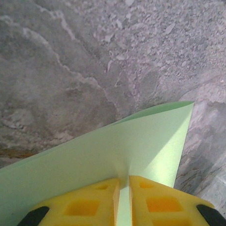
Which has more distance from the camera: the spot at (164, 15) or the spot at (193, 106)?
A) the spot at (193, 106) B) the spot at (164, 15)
A
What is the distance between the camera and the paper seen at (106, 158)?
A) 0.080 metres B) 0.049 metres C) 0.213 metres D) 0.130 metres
A
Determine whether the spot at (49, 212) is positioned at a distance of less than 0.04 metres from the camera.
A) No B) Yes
A
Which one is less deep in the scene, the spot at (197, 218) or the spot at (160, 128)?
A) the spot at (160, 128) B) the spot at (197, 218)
B
